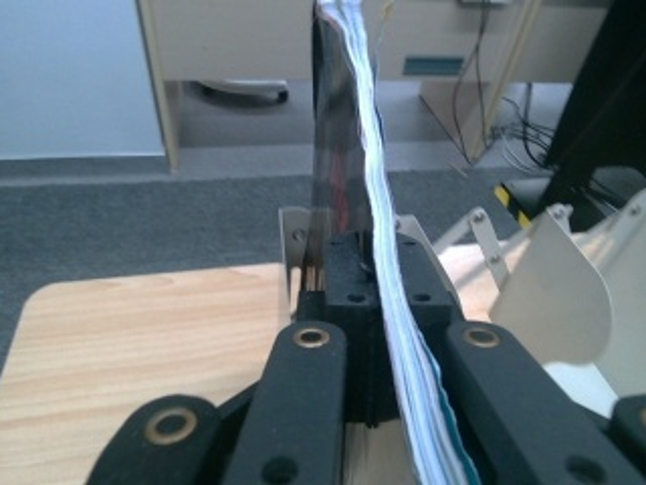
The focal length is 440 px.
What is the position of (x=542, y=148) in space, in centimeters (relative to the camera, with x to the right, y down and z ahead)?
(93.2, -40.0, 185.0)

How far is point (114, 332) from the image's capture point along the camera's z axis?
38.9 cm

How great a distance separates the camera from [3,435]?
1.045ft

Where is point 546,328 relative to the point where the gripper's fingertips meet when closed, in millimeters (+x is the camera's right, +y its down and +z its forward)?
(165, 61, 231)

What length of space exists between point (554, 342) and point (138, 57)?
4.446 ft

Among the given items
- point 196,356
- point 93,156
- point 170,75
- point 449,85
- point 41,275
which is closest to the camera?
point 196,356

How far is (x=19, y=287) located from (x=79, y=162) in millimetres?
512

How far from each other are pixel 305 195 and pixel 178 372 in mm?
1237

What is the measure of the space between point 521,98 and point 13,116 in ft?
6.398

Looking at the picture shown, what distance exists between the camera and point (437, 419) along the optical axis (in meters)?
0.066

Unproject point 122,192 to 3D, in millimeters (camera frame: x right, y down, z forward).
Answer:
(-687, -169, 1490)

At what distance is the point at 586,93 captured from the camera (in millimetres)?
1323

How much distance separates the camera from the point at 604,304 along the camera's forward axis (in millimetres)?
282

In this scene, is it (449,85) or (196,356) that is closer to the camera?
(196,356)

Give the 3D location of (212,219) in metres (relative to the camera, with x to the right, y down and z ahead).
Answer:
(-0.362, -0.076, 1.438)

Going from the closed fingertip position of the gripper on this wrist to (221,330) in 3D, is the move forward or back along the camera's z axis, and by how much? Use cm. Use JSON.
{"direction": "forward", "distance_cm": 28.9}

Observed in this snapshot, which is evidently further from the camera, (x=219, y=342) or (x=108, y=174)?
(x=108, y=174)

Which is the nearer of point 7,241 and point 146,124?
point 7,241

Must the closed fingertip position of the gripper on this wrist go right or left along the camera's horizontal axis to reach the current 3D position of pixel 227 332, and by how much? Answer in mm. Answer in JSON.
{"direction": "left", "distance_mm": 99}

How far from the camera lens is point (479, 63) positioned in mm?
1521

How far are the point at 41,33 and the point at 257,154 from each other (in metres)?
0.775

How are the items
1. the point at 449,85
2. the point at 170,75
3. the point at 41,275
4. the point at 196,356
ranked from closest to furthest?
the point at 196,356 → the point at 41,275 → the point at 170,75 → the point at 449,85

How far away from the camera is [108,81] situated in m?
1.329

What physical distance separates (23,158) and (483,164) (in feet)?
5.647

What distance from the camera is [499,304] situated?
40.1 centimetres

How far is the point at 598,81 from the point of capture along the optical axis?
128.8cm

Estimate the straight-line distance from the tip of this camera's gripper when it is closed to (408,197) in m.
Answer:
1.543
